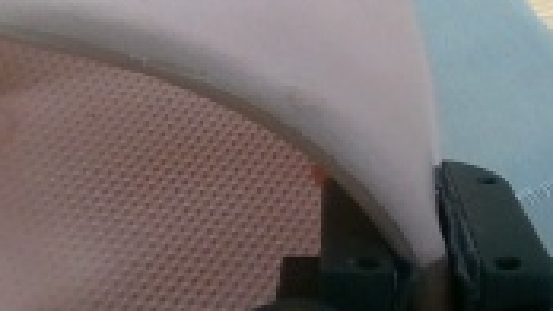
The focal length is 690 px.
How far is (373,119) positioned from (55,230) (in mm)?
101

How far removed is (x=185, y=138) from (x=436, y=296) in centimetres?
9.7

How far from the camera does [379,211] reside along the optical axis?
87mm

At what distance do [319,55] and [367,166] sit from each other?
0.054 ft

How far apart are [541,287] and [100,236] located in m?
0.11

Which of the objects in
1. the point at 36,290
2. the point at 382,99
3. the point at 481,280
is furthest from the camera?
the point at 36,290

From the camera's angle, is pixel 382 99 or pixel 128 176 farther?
pixel 128 176

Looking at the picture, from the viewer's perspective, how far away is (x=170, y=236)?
0.17 m

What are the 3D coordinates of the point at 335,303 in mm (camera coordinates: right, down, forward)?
(7, 18, 82)

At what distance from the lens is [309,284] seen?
0.09m

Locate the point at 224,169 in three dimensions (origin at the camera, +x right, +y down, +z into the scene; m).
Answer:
(-0.012, 0.004, 0.169)

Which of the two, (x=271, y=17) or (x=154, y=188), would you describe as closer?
(x=271, y=17)

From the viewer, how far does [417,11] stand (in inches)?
9.30

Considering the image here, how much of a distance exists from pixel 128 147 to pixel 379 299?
105mm

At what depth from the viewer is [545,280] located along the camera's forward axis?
0.08m

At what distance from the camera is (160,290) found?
160 millimetres

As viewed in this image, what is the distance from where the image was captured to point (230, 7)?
0.288 ft

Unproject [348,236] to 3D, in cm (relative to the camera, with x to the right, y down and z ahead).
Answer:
(1.0, 1.1, 9.0)

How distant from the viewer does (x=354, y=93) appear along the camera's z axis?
0.301 ft

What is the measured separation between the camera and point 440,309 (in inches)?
3.45

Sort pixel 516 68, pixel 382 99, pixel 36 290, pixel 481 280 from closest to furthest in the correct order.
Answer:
pixel 481 280 → pixel 382 99 → pixel 36 290 → pixel 516 68

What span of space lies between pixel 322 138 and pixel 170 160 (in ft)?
0.30
